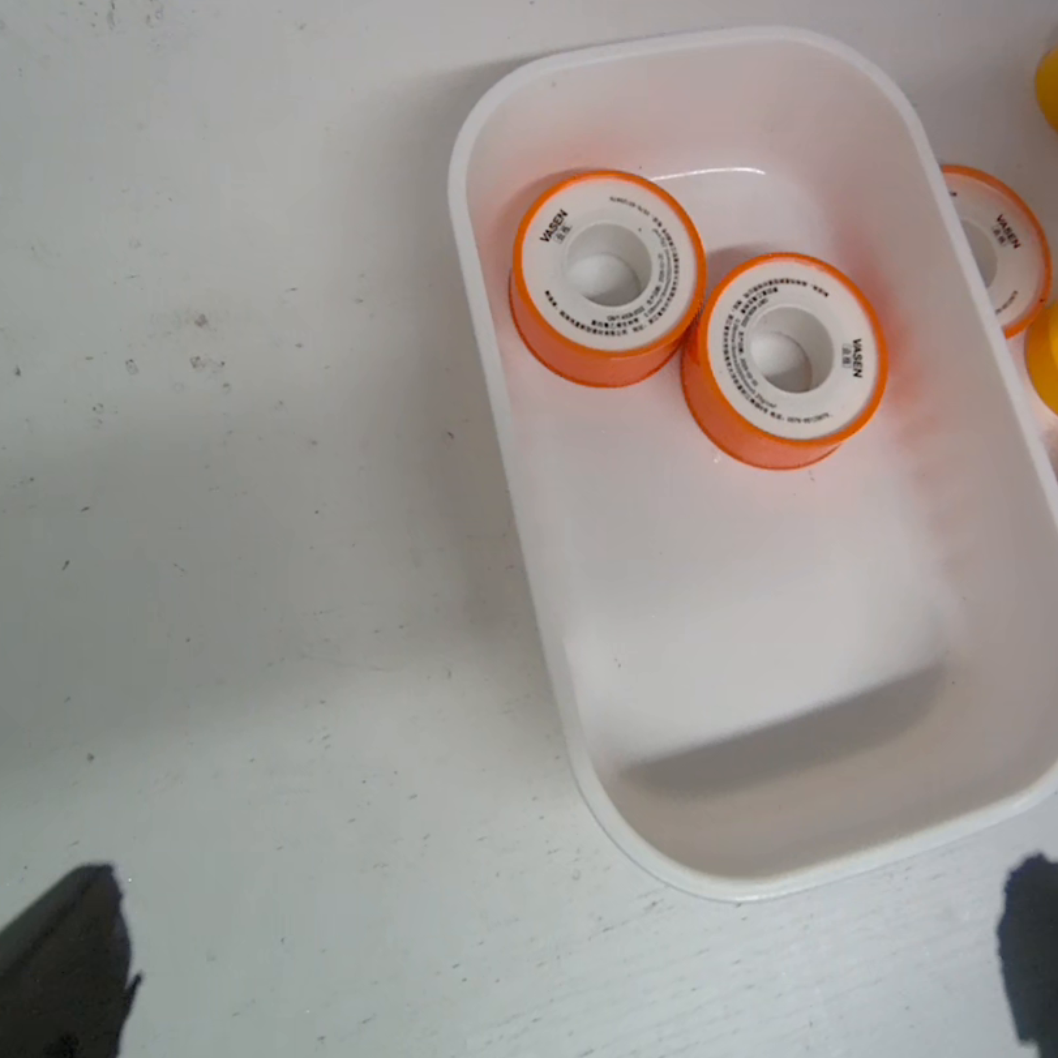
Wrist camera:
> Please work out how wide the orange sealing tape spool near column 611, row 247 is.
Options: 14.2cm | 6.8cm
6.8cm
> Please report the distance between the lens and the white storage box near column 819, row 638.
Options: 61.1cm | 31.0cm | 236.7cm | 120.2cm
31.0cm
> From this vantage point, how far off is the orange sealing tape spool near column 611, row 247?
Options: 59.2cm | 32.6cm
32.6cm
